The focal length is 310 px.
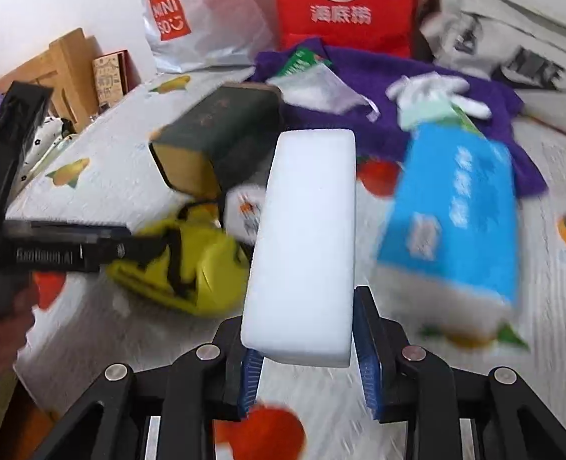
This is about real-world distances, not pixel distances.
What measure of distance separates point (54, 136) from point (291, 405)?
4.332 feet

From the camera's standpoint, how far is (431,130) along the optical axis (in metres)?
0.222

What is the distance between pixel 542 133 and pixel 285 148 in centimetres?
41.8

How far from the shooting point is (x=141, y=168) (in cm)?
33.5

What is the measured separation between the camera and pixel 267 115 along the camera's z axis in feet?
0.934

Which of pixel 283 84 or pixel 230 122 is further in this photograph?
pixel 283 84

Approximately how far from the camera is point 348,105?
1.093 feet

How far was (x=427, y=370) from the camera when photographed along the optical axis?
67 mm

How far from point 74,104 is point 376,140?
1040 millimetres

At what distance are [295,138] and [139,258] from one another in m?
0.138

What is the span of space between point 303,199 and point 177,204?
0.718 ft

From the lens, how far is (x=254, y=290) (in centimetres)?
9.0

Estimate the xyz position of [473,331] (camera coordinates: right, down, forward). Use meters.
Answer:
(0.121, 0.067, 0.163)

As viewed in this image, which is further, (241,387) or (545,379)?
(545,379)

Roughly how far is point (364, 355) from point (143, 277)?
177 millimetres

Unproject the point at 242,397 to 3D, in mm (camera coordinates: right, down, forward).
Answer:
(-11, 43, 70)

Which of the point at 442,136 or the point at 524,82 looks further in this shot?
the point at 524,82

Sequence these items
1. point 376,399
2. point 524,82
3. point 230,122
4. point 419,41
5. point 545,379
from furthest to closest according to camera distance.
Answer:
point 419,41
point 524,82
point 230,122
point 545,379
point 376,399

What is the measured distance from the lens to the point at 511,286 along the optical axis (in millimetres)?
134

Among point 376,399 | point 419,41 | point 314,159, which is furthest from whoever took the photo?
point 419,41

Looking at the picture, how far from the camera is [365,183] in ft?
0.902

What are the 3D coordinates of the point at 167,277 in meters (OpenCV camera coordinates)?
(-0.083, 0.034, 0.209)

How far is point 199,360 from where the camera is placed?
0.077m
